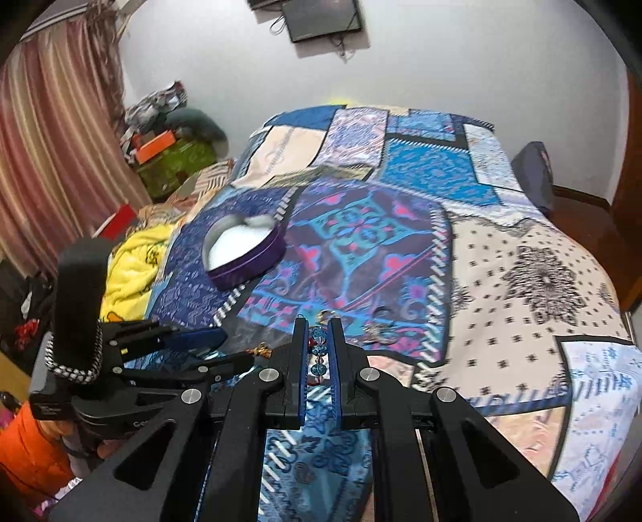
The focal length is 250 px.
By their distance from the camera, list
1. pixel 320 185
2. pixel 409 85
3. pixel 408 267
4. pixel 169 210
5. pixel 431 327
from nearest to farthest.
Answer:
pixel 431 327 < pixel 408 267 < pixel 320 185 < pixel 169 210 < pixel 409 85

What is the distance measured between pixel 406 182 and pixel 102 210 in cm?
195.0

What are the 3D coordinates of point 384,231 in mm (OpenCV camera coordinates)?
(77, -37, 260)

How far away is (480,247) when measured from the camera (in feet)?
0.72

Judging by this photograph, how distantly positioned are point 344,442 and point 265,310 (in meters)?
0.14

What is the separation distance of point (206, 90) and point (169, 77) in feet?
1.29

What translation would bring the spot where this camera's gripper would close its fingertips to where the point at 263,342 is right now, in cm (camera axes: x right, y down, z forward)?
(-4.5, 3.3, 8.5)

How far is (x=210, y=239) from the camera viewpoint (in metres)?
0.30

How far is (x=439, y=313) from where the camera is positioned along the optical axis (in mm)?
206

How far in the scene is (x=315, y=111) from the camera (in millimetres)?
699

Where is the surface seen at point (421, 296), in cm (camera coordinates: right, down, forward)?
(10.4, 2.9, 21.9)

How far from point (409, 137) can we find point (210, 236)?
0.55 meters

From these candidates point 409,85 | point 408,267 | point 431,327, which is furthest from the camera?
point 409,85

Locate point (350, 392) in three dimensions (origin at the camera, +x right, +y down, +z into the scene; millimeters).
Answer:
(12, 41, 72)

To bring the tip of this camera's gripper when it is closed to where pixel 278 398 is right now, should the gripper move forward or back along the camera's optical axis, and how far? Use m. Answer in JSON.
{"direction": "back", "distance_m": 0.058}

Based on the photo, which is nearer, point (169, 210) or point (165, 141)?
point (169, 210)

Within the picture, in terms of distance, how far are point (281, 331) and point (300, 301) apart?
0.04 meters

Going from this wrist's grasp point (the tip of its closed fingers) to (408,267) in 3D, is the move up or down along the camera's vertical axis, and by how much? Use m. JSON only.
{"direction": "up", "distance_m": 0.034}

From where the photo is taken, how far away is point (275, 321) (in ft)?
0.75

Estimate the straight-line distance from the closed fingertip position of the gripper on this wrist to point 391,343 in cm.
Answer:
9.7

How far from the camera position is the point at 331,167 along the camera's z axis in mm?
490

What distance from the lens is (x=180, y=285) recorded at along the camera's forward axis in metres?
0.29

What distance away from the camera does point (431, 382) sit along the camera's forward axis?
0.16m

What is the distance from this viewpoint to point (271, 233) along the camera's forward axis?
0.27 m

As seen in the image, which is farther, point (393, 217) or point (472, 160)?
point (472, 160)

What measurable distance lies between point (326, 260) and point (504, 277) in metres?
0.19

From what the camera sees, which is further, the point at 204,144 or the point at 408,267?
the point at 204,144
